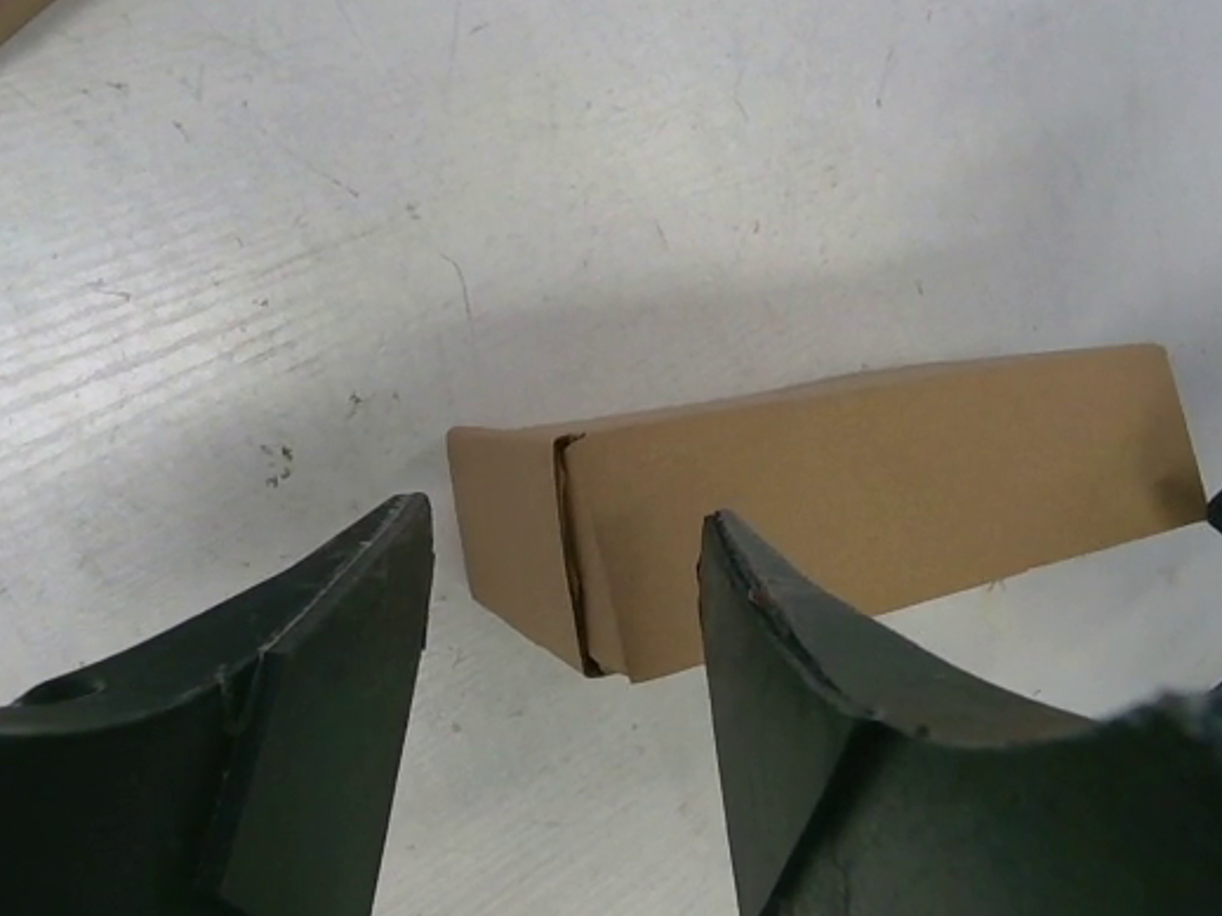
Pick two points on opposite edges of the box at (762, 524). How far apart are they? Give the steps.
True size ≈ 20.3 cm
Edges: (466, 565), (1196, 466)
Apparent size = √((1196 − 466)² + (565 − 466)²) = 737 px
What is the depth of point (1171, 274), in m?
0.390
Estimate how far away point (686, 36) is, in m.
0.302
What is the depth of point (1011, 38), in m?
0.355
